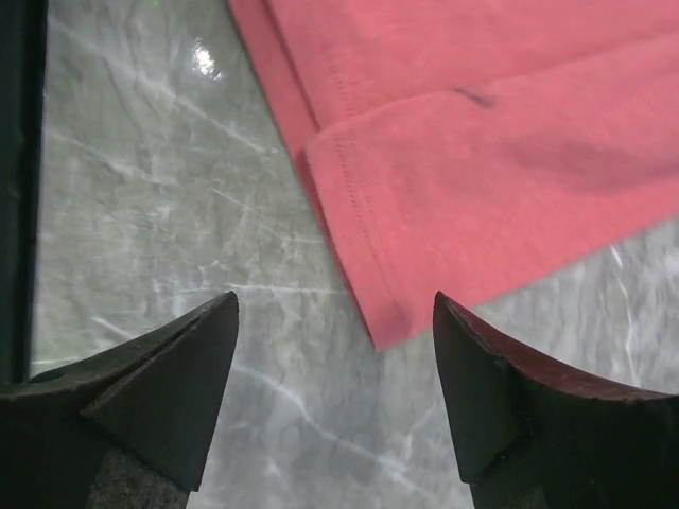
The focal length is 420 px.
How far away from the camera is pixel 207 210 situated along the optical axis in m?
0.177

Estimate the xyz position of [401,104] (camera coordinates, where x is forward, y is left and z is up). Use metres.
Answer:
(0.176, -0.023, 0.062)

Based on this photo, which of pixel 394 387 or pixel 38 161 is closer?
pixel 38 161

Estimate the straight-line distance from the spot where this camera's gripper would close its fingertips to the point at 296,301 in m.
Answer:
0.043

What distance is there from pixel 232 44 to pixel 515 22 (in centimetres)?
11.9

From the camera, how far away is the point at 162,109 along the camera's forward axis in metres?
0.168

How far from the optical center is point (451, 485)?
8.45 inches

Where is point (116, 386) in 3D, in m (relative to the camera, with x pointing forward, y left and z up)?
(0.074, 0.042, -0.024)

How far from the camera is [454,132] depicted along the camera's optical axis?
0.182m

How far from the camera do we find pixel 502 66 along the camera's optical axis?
0.180 metres

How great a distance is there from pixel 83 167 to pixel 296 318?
0.109 meters

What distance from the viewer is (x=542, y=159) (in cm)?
19.0

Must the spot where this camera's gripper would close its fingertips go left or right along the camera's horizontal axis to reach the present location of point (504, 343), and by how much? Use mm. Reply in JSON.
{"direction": "right", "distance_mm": 42}

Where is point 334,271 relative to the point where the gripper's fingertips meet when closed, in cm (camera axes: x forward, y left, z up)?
(3.9, 0.1, 1.0)

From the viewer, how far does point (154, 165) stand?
172 millimetres

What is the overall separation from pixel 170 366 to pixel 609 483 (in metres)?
0.086

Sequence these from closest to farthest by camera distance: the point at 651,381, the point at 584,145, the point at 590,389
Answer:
the point at 590,389 < the point at 584,145 < the point at 651,381

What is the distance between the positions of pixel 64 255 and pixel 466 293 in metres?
0.177

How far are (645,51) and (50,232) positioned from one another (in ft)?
0.888

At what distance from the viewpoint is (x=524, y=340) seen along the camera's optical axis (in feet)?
0.672

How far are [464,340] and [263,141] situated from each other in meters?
0.116

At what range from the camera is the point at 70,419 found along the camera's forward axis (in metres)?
0.062

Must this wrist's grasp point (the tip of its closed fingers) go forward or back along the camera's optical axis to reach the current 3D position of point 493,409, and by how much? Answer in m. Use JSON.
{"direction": "back", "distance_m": 0.063}

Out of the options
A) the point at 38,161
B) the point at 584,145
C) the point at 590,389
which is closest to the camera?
the point at 590,389

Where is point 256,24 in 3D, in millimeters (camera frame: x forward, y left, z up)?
(164, 36, 90)

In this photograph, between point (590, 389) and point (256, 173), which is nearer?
point (590, 389)

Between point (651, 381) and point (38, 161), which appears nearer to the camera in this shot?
point (38, 161)
